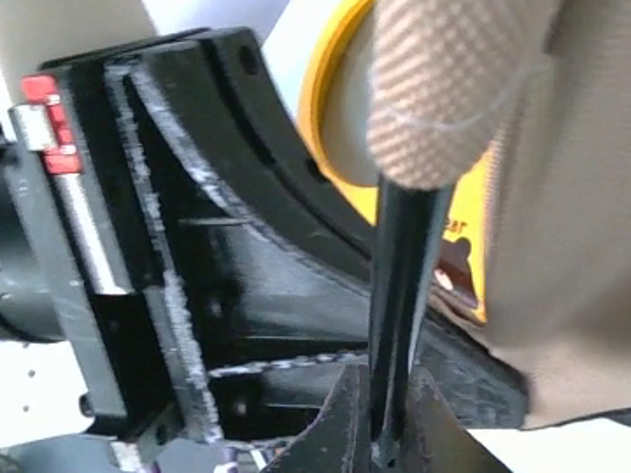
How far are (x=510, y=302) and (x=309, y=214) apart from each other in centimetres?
5.6

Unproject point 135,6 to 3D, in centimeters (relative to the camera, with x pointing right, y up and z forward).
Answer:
(-4.3, 5.6, 18.0)

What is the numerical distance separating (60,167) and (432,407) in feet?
0.308

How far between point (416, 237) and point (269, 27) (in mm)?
582

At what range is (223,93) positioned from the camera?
6.80 inches

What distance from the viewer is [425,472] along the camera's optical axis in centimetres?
8.4

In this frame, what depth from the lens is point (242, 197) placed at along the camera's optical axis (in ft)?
0.516

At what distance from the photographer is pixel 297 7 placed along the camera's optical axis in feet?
1.819

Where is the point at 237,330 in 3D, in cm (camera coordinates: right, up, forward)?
(-2.0, -2.4, 17.7)

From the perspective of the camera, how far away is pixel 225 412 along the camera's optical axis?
0.177 metres

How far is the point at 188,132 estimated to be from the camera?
15.3cm

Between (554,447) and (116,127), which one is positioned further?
(554,447)

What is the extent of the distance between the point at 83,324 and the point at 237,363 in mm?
37

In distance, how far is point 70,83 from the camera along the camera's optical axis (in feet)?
0.477

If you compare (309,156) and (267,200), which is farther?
(309,156)

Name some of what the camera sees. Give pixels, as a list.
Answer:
- black tent pole (400, 282)

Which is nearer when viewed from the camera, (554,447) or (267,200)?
(267,200)

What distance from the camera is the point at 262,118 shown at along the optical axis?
0.178 metres
